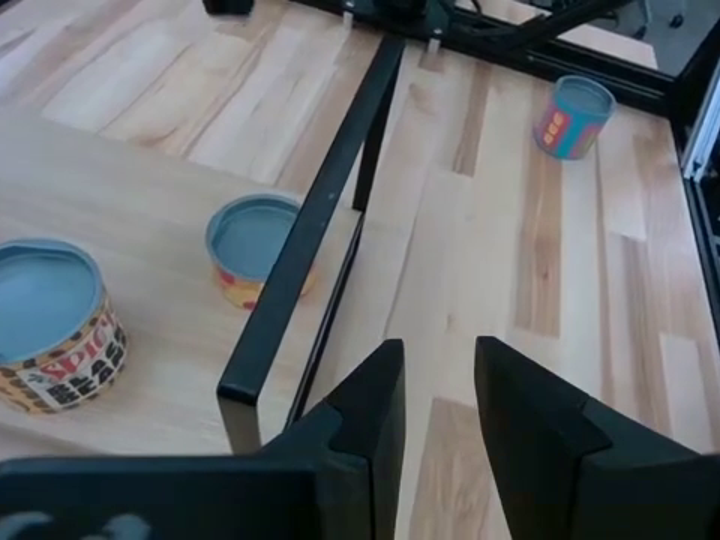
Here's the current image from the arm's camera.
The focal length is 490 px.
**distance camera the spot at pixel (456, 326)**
36.2 centimeters

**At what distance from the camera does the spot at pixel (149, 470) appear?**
3.6 centimeters

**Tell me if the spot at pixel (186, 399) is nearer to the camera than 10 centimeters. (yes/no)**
no

